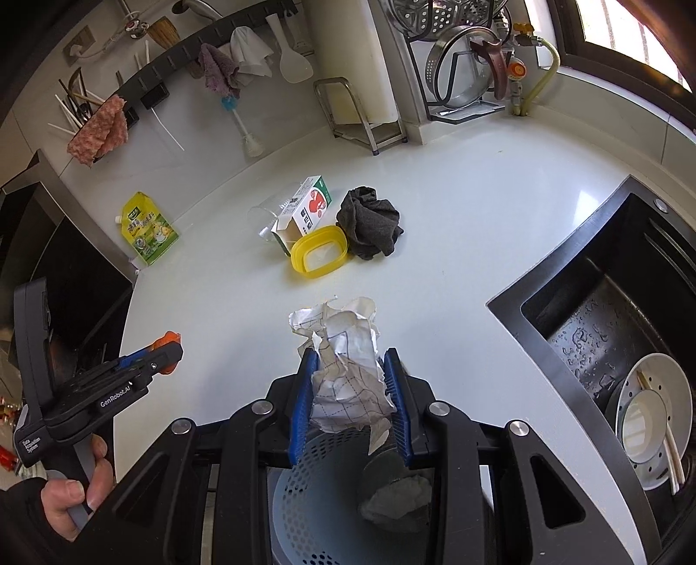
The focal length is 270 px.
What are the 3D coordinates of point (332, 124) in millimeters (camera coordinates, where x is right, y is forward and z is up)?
(-43, 573, 435)

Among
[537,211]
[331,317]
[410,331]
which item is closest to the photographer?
[331,317]

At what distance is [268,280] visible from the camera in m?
0.346

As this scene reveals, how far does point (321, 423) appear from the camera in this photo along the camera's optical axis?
0.105 m

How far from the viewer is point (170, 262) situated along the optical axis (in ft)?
1.712

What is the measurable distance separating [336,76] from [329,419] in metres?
0.545

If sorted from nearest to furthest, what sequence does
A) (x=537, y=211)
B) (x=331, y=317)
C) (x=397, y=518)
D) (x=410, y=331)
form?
1. (x=331, y=317)
2. (x=410, y=331)
3. (x=537, y=211)
4. (x=397, y=518)

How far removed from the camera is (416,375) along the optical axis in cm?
21.2

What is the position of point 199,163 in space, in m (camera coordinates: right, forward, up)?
(-0.367, 0.522, 0.326)

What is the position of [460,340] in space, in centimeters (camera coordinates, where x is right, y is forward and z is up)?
(9.5, 21.5, -3.8)

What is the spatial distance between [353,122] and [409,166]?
18.5 centimetres

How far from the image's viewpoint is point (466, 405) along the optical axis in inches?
7.16

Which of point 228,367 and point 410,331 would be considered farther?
point 228,367

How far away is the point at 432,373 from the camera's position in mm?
208

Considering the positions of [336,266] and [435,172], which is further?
[435,172]

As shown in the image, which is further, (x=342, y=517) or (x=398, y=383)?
(x=342, y=517)

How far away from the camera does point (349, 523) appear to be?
0.349 metres

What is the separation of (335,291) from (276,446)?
0.234 meters

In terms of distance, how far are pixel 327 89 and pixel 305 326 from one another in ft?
1.920

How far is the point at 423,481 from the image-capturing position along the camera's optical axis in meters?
0.375

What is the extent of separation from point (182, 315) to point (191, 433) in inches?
15.26

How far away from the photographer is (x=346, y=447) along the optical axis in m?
0.348

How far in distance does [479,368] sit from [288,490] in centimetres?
28.1
